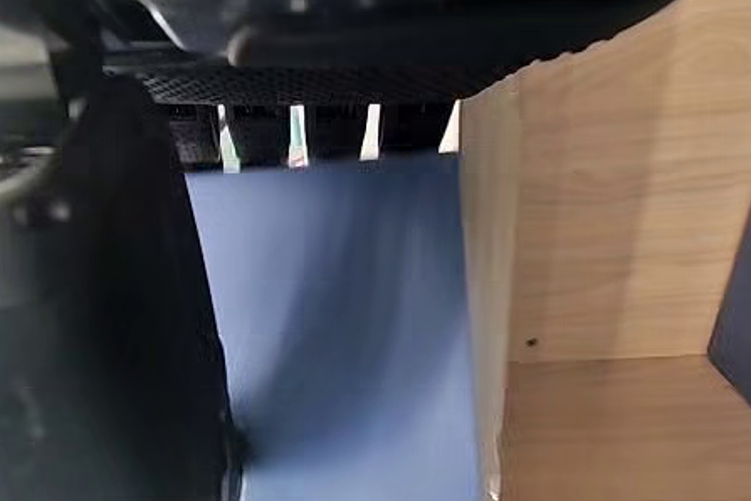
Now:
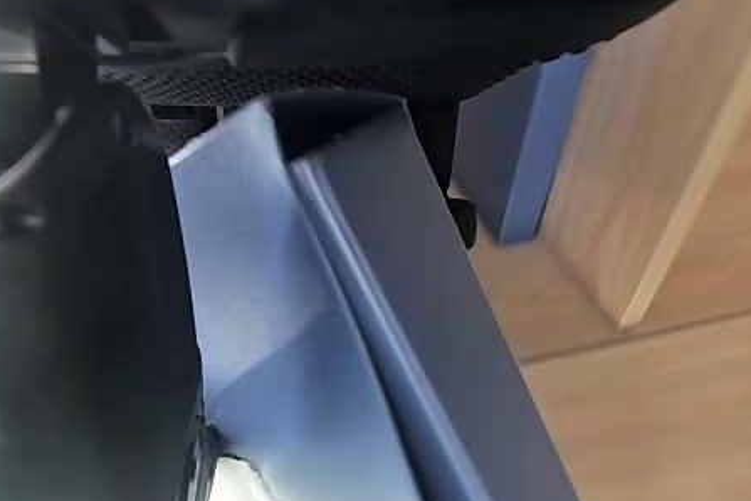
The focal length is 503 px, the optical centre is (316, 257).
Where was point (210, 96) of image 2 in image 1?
on the gripper
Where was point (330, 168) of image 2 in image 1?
moved
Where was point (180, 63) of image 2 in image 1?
on the gripper
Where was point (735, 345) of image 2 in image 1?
out of view
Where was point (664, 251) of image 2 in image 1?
out of view
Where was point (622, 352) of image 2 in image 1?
out of view
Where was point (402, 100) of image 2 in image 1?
on the gripper
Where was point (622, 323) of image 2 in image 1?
out of view
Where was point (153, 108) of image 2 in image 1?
on the gripper
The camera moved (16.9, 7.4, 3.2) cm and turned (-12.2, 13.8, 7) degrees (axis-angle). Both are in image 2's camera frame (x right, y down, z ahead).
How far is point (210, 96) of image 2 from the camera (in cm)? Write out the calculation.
Same point in image 1: it moves with the camera, so can't triangulate
Depth by eye ≈ 7.3 cm
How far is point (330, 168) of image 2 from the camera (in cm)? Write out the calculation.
Same point in image 1: it moved, so can't triangulate
Depth by eye ≈ 6.4 cm
